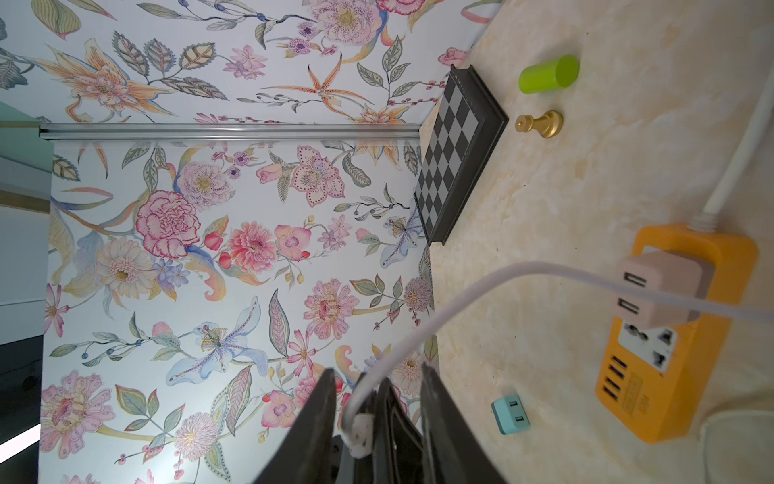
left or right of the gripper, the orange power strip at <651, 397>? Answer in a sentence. Relative to the gripper, the orange power strip at <651, 397> is on the right.
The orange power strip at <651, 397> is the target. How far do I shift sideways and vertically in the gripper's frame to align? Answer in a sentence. To center the orange power strip at <651, 397> on the tool axis, the gripper moves 20.9 centimeters right and 11.1 centimeters down.
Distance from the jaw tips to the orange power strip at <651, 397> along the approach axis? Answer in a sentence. The gripper's remaining advance to be level with the orange power strip at <651, 397> is 7.2 centimeters.
